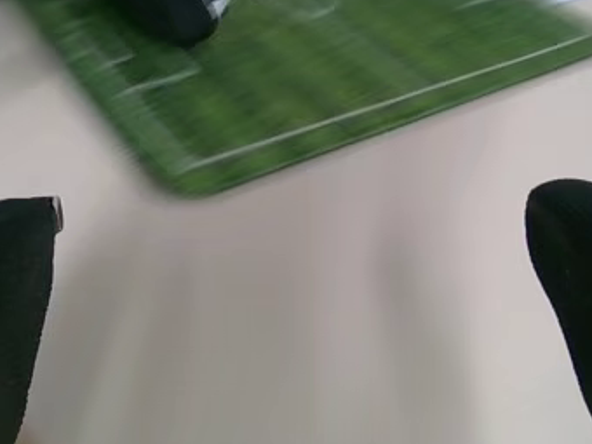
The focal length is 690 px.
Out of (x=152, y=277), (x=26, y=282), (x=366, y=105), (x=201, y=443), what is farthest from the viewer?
(x=366, y=105)

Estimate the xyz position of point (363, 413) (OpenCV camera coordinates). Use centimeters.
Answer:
(1.5, 4.3, 16.0)

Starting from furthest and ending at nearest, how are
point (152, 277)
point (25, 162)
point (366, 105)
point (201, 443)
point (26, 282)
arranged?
point (366, 105) → point (25, 162) → point (152, 277) → point (201, 443) → point (26, 282)

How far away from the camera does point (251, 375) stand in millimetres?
165

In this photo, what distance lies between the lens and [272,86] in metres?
0.254

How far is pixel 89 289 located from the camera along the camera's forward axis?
17.8 cm

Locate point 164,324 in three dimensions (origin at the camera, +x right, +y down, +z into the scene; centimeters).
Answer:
(-3.3, 2.5, 17.3)

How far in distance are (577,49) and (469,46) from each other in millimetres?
51

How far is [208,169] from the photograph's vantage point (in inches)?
8.49

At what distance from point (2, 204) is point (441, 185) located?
0.161 metres

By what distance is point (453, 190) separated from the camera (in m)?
0.220

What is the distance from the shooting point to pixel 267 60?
0.878 ft

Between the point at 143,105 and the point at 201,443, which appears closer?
the point at 201,443

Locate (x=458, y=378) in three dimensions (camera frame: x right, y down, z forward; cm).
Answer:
(3.9, 3.7, 16.9)

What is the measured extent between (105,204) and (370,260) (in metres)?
0.079

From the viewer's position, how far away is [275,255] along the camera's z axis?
0.634ft

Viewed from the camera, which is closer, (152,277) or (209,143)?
(152,277)

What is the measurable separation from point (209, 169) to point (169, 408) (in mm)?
84

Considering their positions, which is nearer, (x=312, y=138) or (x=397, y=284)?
(x=397, y=284)

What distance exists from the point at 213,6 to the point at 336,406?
0.170 meters

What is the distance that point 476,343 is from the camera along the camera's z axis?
0.581 feet

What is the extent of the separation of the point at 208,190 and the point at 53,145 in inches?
2.19

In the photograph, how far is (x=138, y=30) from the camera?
27.5cm
